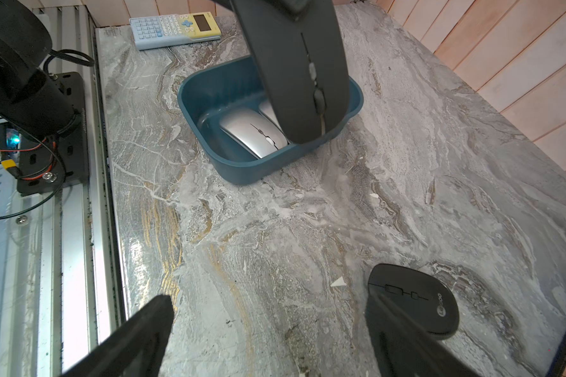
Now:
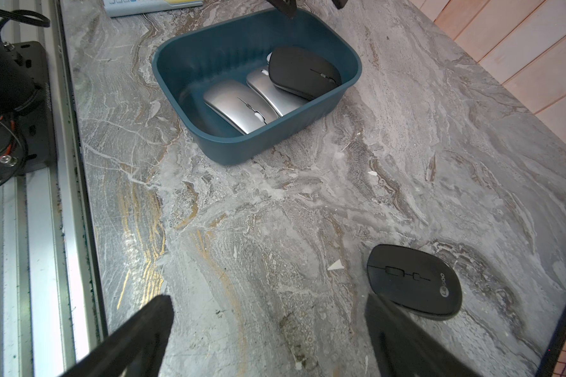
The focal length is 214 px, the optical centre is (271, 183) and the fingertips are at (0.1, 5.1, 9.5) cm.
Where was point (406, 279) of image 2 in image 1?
[405, 297]
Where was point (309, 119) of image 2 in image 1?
[315, 144]
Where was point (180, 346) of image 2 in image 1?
[193, 352]
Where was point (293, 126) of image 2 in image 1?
[300, 151]
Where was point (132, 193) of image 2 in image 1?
[154, 209]
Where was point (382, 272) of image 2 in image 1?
[382, 290]
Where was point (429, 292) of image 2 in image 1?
[427, 311]
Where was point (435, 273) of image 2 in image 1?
[433, 293]
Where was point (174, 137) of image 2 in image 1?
[192, 158]
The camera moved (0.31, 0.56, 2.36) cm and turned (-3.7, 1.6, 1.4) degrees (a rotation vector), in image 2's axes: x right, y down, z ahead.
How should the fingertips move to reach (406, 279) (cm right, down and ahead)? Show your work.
Match in image 1: (405, 297)
Lens distortion: small
Without the rotation = (405, 297) rotated by (3.7, -1.6, -1.4) degrees = (395, 275)
Shift in x = 395 − 406 = -11 px
Pixels from centre = 395 − 271 = 124 px
Depth = (focal length × move right − pixels from centre × move ahead) / shift = (214 × 0.31 − 124 × 2.36) / (-11) = (66.34 − 292.64) / (-11) = -226.3 / (-11) = 20.6 cm
Right of the camera ≈ 13.1 cm
Down from the camera ≈ 8.6 cm
Offset = (right, down, depth) − fingertips = (13.1, 8.6, 20.6) − (0.1, 5.1, 9.5) = (13.0, 3.5, 11.1) cm
Would closing now pinch that exact spot? no
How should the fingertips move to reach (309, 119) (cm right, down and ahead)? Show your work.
Match in image 1: (315, 144)
Lens distortion: small, but non-square pixels can throw off triangulation
Estimated depth ≈ 27.8 cm
Right of the camera ≈ 4.9 cm
Down from the camera ≈ -7.9 cm
Offset = (right, down, depth) − fingertips = (4.9, -7.9, 27.8) − (0.1, 5.1, 9.5) = (4.8, -13.0, 18.3) cm
Would closing now pinch that exact spot? no
